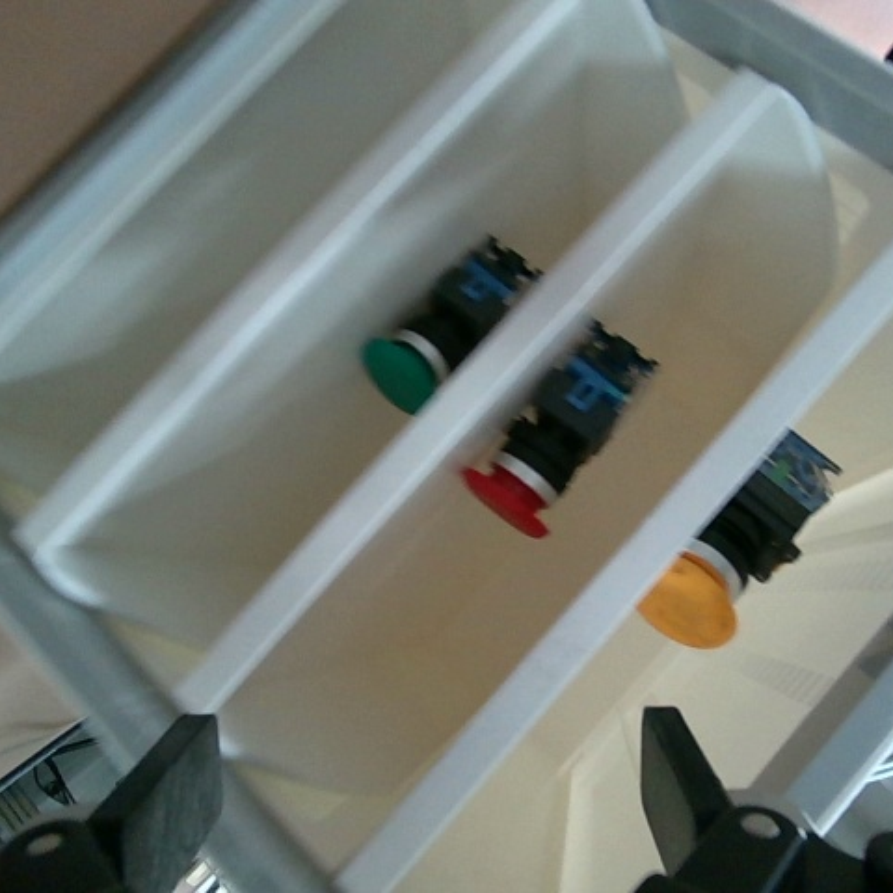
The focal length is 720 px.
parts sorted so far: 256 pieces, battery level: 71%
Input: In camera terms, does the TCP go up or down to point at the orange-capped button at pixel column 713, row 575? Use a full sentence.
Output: In the wrist camera frame, the gripper points at the orange-capped button at pixel column 713, row 575 by going up.
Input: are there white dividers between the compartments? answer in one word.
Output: yes
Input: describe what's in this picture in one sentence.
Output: a gripper is held over white bins containing push buttons with green, red and orange caps, each in its own compartment.
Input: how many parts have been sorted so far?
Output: 256 pieces have been sorted so far.
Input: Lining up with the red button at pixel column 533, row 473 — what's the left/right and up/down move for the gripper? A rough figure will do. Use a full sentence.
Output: To center the red button at pixel column 533, row 473 on the tool axis, the gripper moves 1 inch to the right and 2 inches up.
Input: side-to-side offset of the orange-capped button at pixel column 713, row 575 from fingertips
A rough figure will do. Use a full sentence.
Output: The side offset from the fingertips to the orange-capped button at pixel column 713, row 575 works out to 3 inches to the right.
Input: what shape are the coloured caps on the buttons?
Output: they're round, like mushroom heads.
